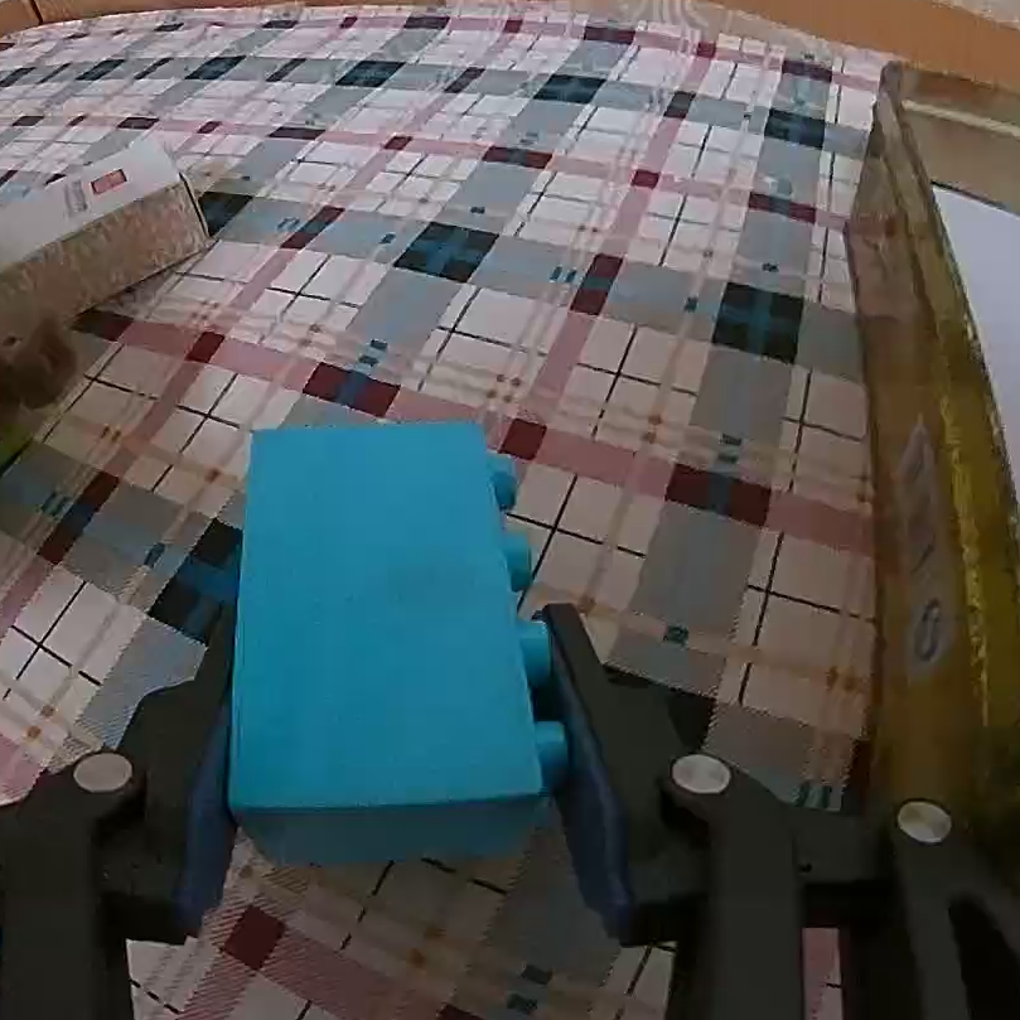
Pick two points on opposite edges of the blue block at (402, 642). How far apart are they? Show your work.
Real size ≈ 4.2 cm
Endpoints: (235, 645), (546, 640)
Size in pixels = √((546 - 235)² + (645 - 640)²) = 311 px
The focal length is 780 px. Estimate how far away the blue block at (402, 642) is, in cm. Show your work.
Depth = focal length · real size / size in pixels = 780 · 4.2 / 311 = 10.5 cm
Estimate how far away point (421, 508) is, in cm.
11.6
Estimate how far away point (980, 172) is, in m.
0.169
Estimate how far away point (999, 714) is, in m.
0.066
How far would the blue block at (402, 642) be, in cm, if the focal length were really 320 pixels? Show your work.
Depth = focal length · real size / size in pixels = 320 · 4.2 / 311 = 4.3 cm
